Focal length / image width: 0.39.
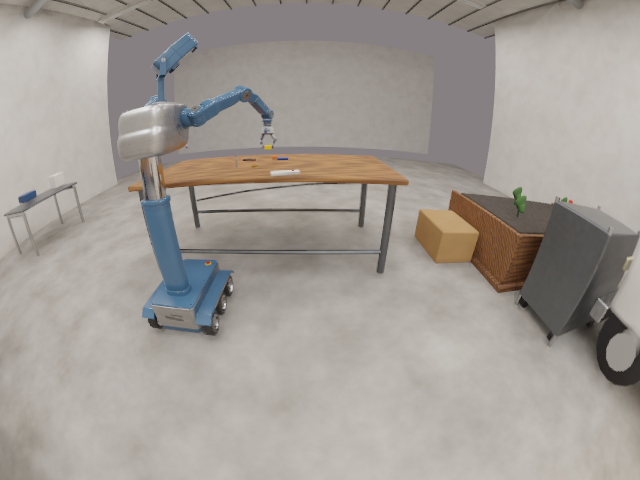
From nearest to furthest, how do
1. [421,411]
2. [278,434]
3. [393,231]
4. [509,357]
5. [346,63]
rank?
[278,434] → [421,411] → [509,357] → [393,231] → [346,63]

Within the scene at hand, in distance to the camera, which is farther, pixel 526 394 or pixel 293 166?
pixel 293 166

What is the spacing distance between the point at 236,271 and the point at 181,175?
947 millimetres

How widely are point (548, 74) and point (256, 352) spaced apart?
22.270 ft

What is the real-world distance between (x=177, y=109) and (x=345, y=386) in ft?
5.60

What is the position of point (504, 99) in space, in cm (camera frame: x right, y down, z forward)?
(472.5, -359.8, 448.1)

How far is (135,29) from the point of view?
4199 mm

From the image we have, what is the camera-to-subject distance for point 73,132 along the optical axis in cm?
347.3

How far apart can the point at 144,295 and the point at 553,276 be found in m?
3.21

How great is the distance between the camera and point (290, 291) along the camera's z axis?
6.207 feet

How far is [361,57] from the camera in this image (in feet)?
28.62

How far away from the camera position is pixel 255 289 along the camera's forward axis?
189.5 cm

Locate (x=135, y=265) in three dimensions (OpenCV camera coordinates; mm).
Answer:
(-1889, 261, 2079)

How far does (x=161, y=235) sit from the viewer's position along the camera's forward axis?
1182 millimetres

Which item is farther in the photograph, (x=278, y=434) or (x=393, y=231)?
(x=393, y=231)

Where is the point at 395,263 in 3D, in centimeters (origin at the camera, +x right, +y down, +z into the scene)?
(70.7, 22.0, 227.0)

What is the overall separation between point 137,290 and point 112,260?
84.5 centimetres

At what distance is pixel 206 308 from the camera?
4.544ft

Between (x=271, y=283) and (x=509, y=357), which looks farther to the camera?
(x=271, y=283)

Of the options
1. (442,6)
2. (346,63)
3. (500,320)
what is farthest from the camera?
(346,63)

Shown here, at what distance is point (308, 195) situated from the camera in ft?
13.28

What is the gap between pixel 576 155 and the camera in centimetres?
272.2

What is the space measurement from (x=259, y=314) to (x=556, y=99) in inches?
248.80
